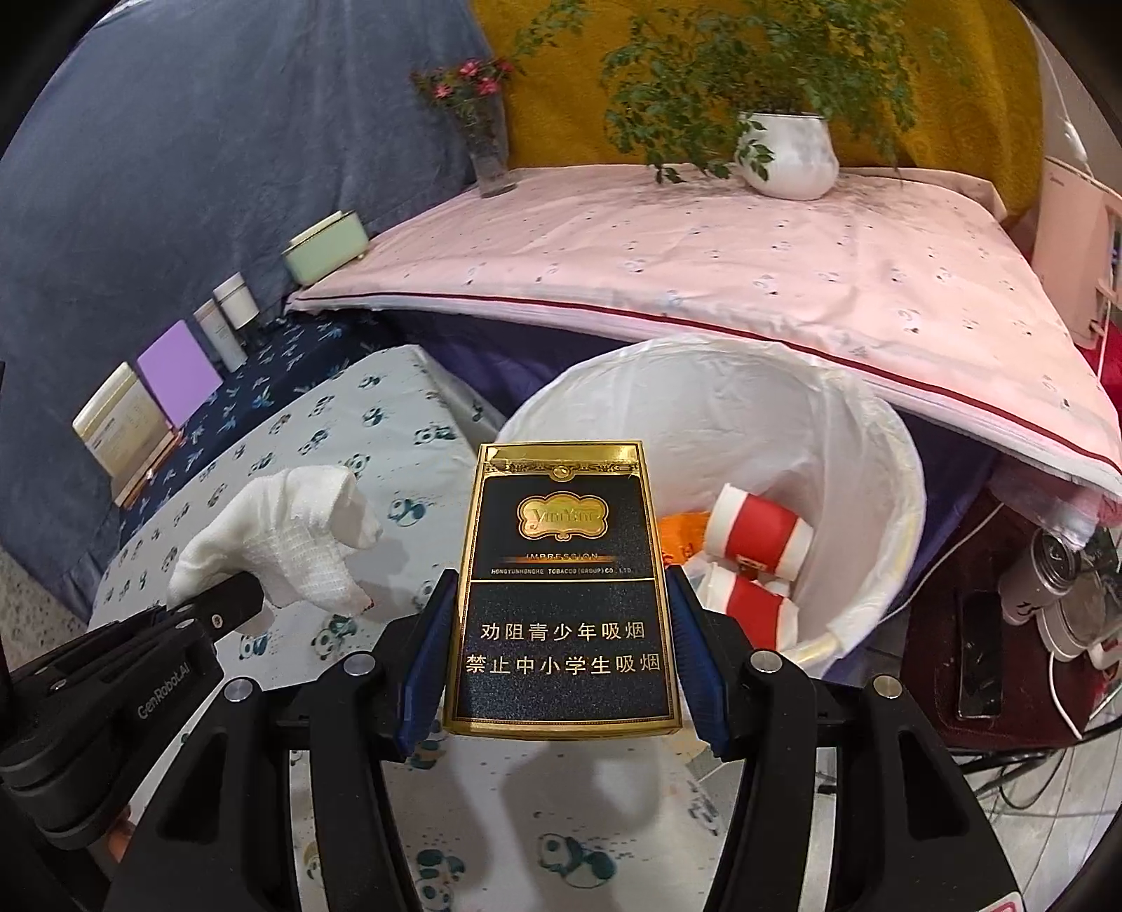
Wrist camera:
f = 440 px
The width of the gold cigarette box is 53 millimetres.
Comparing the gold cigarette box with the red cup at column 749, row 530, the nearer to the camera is the gold cigarette box.
